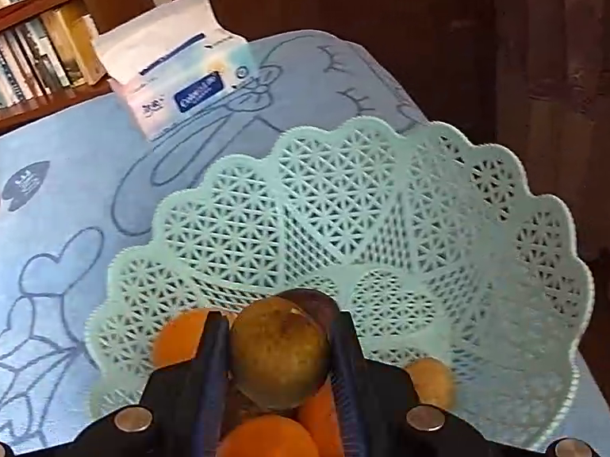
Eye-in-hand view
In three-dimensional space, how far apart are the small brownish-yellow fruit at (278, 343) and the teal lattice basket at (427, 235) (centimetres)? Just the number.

15.4

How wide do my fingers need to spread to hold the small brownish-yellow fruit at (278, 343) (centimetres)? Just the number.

2.6

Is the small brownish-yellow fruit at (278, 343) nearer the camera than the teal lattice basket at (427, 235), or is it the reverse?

small brownish-yellow fruit

